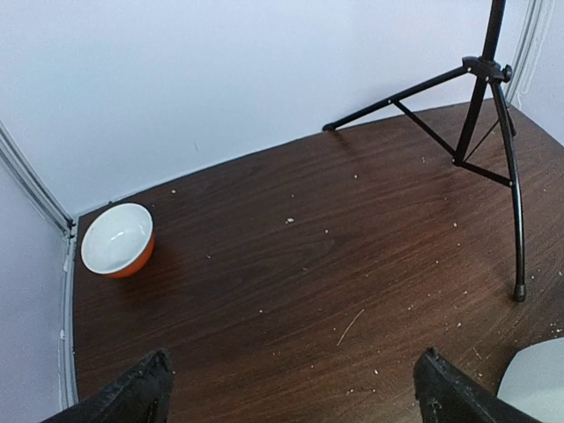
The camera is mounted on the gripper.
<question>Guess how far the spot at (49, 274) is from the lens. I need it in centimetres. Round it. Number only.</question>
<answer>39</answer>
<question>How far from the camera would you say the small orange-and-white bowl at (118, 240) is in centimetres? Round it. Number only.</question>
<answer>39</answer>
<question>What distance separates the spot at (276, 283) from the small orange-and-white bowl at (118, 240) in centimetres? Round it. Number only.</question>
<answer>25</answer>
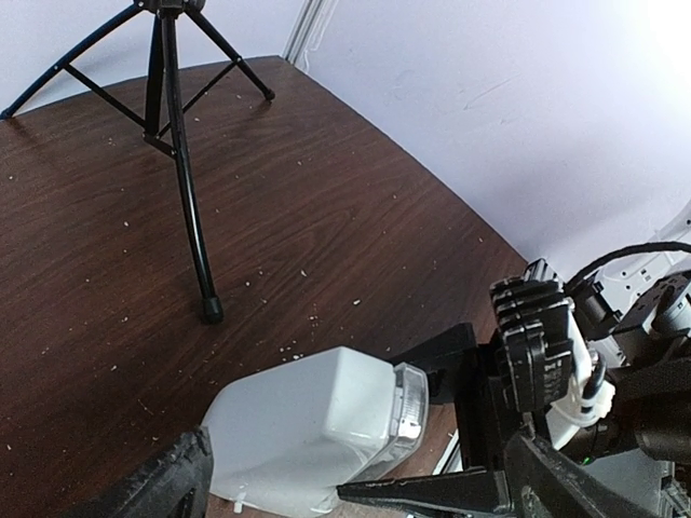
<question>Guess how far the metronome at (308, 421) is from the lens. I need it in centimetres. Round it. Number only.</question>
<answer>14</answer>
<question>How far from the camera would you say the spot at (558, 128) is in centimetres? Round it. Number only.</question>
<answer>55</answer>
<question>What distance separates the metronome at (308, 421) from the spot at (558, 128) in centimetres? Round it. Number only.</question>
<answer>65</answer>
